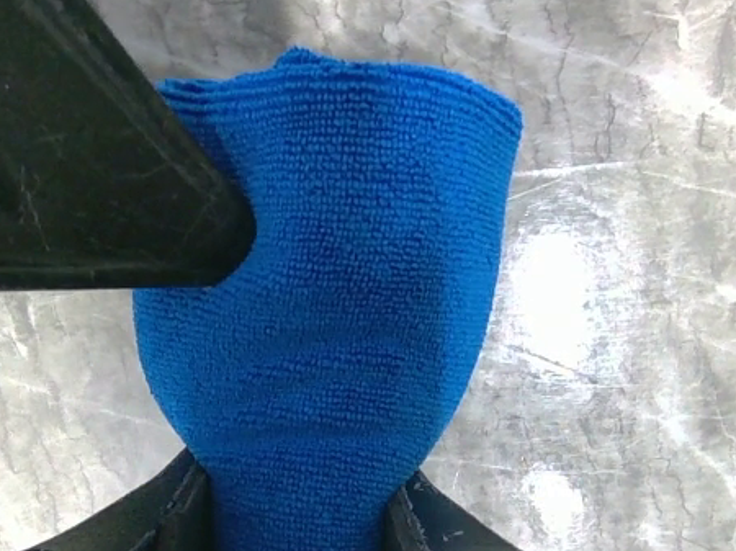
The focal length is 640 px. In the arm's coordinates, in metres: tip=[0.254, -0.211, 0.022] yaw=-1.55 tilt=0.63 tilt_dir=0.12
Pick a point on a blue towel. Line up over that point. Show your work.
Blue towel: pixel (311, 375)
Spot straight below the gripper: (307, 446)
Error right in the picture: about 0.006 m
Error up in the picture: about 0.029 m
Picture right, in the arm's axes = (cos(yaw), sin(yaw)) = (cos(-1.55), sin(-1.55)) = (0.021, -1.000)
Picture up, in the arm's axes = (-sin(yaw), cos(yaw)) = (1.000, 0.021)
Move = error right * picture right + error up * picture up = 0.006 * (0.021, -1.000) + 0.029 * (1.000, 0.021) = (0.029, -0.005) m
Target = tip + move = (0.254, -0.211) + (0.029, -0.005) = (0.283, -0.216) m
Length of the move = sqrt(0.029^2 + (-0.005)^2) = 0.029 m
Lined up to begin with (within 0.02 m)? 0.029 >= 0.02, so no
